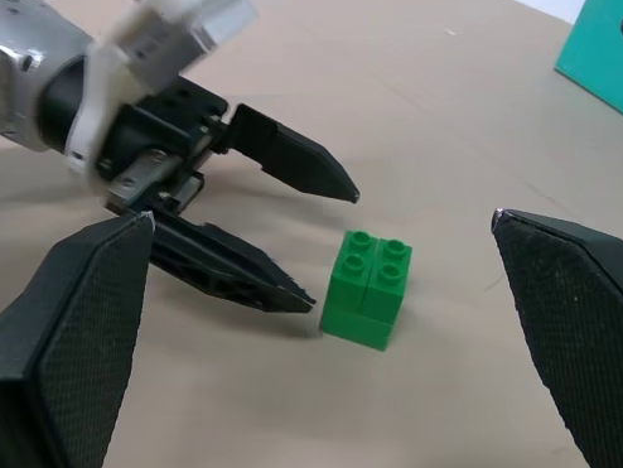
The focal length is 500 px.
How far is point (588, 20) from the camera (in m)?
0.485
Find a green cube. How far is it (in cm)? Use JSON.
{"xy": [370, 286], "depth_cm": 19.5}
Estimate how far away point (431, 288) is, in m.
0.245
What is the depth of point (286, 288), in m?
0.198
